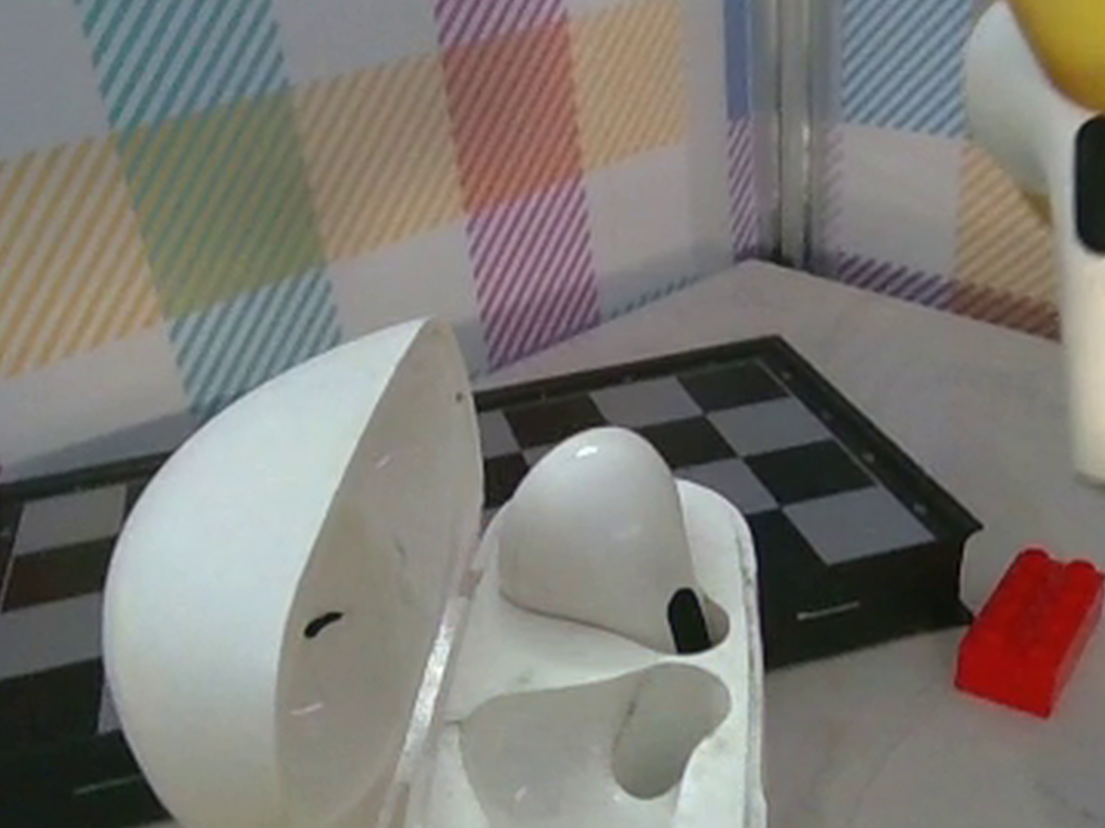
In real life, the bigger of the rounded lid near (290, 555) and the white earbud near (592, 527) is the rounded lid.
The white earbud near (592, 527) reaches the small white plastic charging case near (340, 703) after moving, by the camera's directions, 1.4 centimeters left, 0.9 centimeters down and 1.4 centimeters back.
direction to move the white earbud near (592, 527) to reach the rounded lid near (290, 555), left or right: left
